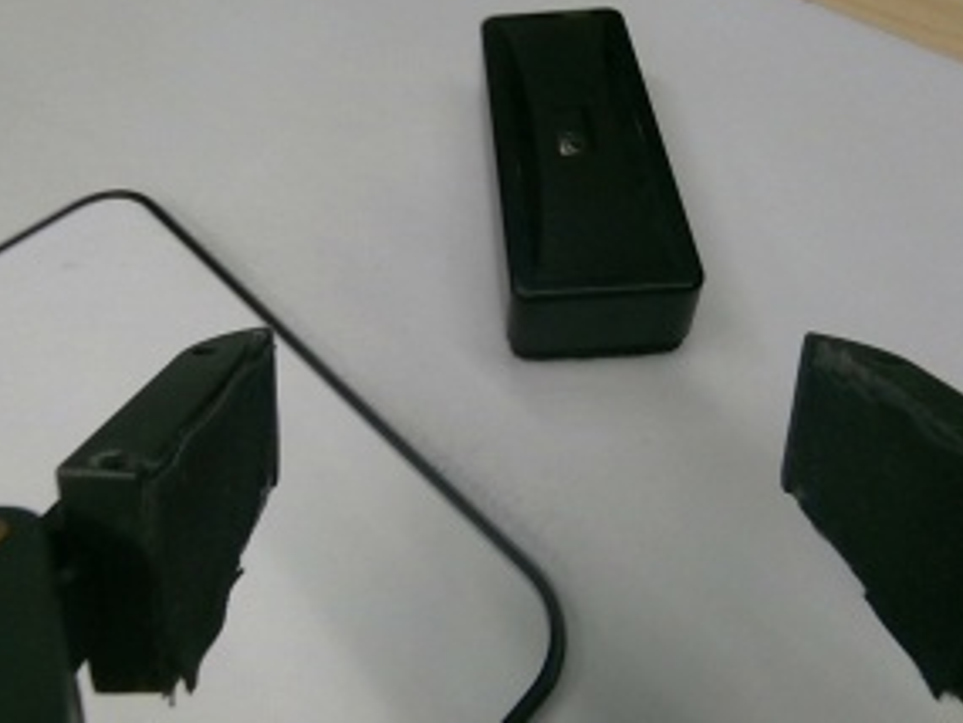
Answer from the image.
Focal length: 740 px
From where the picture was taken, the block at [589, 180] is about 20 centimeters away.
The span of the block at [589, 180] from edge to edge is 5 centimeters.
